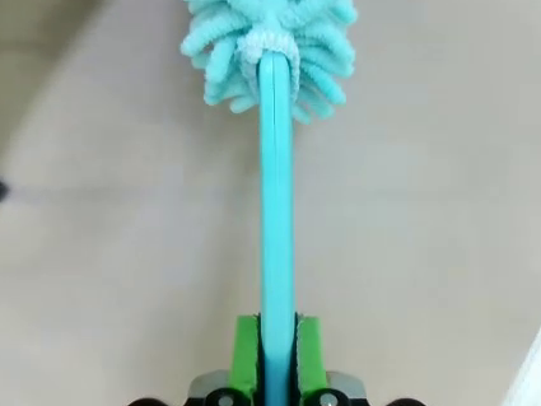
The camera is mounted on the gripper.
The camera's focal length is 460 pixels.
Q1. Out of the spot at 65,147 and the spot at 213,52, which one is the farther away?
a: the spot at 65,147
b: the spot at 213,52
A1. a: the spot at 65,147

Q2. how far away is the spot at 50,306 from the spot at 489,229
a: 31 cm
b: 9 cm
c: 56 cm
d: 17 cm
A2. a: 31 cm

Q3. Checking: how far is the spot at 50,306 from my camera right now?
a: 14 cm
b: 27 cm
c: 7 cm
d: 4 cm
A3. b: 27 cm

